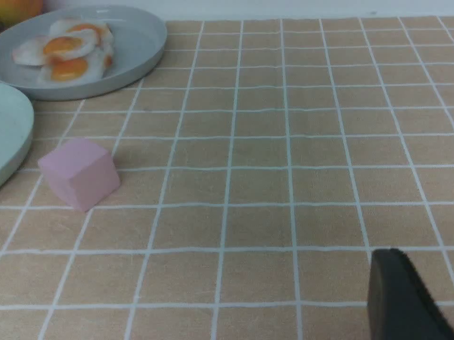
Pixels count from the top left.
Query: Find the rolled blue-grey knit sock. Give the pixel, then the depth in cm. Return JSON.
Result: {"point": null, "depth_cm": null}
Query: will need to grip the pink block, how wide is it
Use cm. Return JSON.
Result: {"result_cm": 5.2}
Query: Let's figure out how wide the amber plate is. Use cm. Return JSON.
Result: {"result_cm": null}
